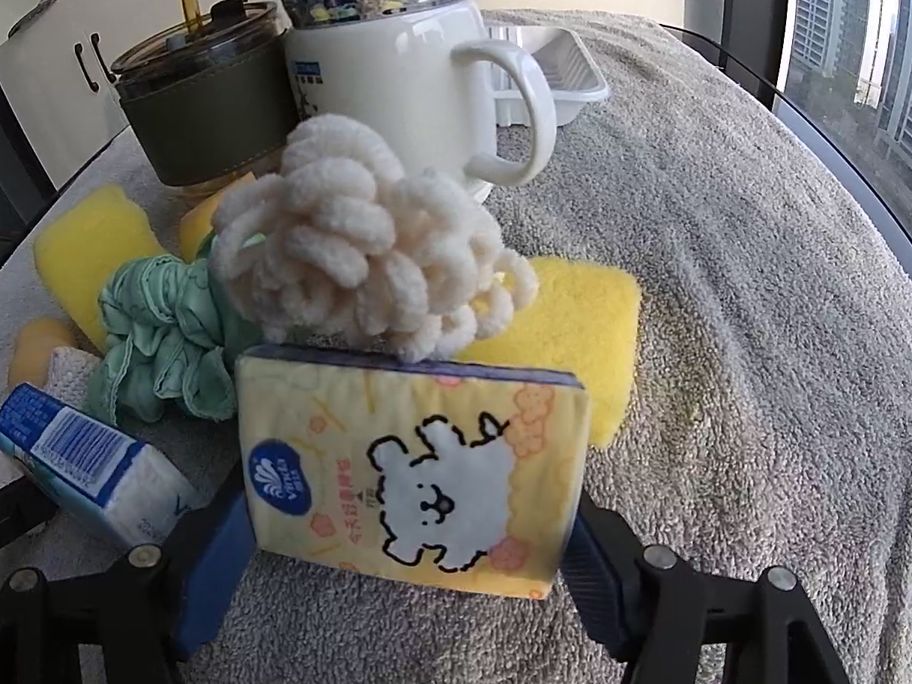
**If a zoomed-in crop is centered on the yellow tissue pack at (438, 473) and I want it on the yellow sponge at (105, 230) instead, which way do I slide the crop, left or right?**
left

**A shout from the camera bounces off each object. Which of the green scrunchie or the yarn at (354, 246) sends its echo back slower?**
the green scrunchie

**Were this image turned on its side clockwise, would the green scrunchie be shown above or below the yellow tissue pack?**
above

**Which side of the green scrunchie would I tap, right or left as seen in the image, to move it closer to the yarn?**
left

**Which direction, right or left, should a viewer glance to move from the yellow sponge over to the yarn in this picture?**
right

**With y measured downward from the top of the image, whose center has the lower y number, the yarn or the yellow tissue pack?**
the yarn

